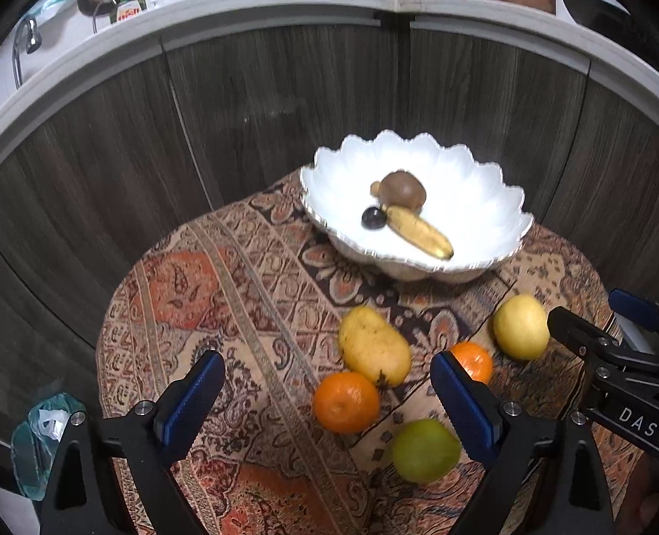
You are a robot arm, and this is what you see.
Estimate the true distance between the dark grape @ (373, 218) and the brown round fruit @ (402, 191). Roughly 5.0cm
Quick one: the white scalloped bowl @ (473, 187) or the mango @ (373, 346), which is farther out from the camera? The white scalloped bowl
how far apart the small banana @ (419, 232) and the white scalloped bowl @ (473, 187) Roughly 15.0cm
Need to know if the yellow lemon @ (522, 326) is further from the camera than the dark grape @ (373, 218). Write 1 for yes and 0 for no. 0
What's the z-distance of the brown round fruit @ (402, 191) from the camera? Roughly 30.8cm
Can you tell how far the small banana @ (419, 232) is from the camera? Roughly 28.0cm
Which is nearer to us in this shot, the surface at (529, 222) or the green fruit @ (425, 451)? The green fruit @ (425, 451)
